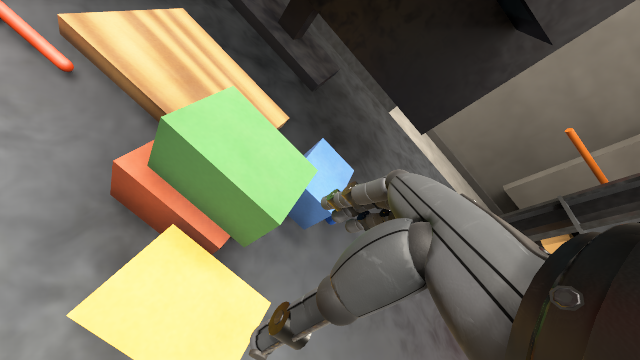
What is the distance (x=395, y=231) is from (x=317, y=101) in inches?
24.68

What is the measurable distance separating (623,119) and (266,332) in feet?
16.652

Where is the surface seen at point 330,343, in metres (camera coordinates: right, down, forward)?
(0.016, 0.251, 0.362)

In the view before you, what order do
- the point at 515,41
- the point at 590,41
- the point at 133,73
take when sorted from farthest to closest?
the point at 590,41 → the point at 515,41 → the point at 133,73

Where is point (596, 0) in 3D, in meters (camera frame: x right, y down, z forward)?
(0.499, -0.324, 0.425)

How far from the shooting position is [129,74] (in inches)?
12.69

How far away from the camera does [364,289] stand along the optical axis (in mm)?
78

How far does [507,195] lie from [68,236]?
5.407 metres

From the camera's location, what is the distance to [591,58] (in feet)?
9.466

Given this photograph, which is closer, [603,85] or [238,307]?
[238,307]

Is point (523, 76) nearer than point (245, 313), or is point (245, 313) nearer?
point (245, 313)

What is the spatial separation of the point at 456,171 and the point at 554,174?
50.36 inches

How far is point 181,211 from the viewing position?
24.0 centimetres

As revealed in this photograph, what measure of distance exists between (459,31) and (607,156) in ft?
14.614

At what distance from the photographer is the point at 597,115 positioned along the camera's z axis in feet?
10.386

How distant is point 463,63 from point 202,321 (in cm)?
68.2

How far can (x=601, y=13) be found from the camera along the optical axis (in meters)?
0.431

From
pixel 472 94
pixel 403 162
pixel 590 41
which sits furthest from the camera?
pixel 590 41

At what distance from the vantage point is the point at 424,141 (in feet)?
12.285

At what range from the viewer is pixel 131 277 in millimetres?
194

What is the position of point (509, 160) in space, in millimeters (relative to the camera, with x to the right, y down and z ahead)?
(3134, -322, 3893)

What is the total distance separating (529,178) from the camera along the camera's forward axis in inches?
147.88

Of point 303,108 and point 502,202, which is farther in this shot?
point 502,202
